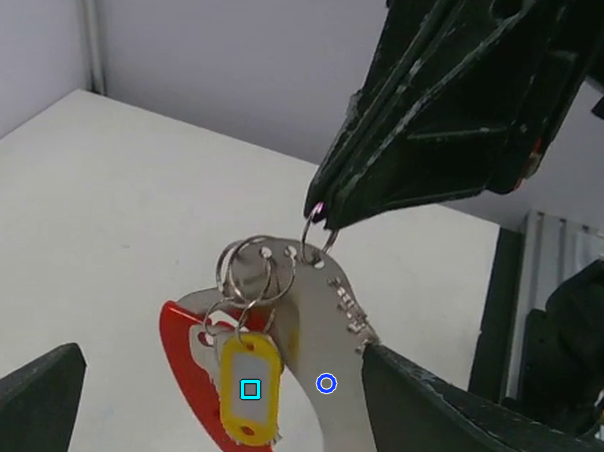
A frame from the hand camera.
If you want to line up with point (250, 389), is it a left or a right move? Right
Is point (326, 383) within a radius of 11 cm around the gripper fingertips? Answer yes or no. Yes
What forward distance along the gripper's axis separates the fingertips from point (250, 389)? Approximately 1.7 cm
